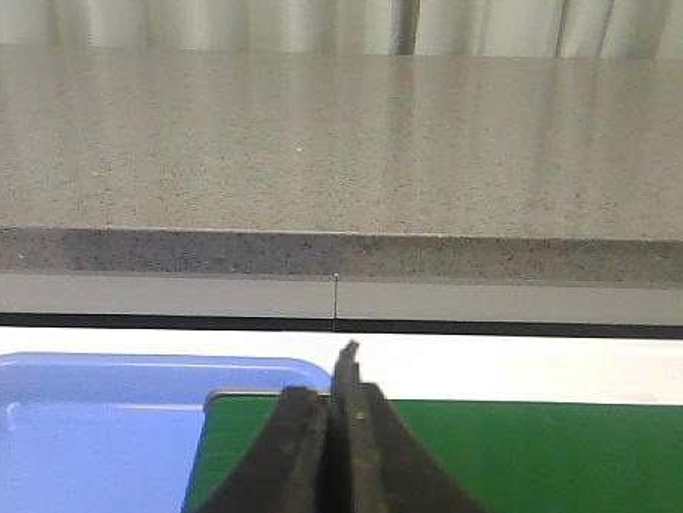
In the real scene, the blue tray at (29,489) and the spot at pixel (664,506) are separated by three hundred sixty-five millimetres, point to point.
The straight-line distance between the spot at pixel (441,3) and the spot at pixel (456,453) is eight hundred seventy-eight millimetres.
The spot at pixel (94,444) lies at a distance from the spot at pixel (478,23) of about nine hundred millimetres.
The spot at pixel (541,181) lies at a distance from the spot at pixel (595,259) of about one hundred twenty-two millimetres.
